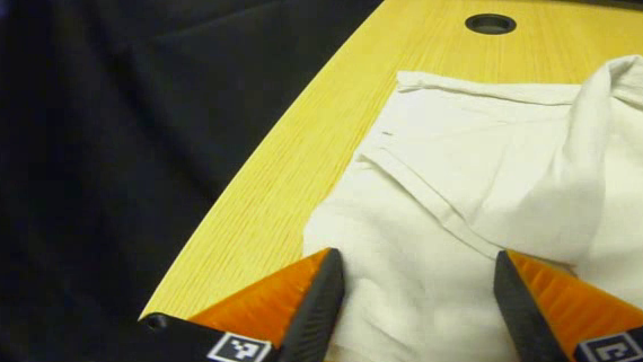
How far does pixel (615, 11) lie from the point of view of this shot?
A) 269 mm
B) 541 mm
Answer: A) 269 mm
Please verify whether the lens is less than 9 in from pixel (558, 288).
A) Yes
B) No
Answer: A) Yes
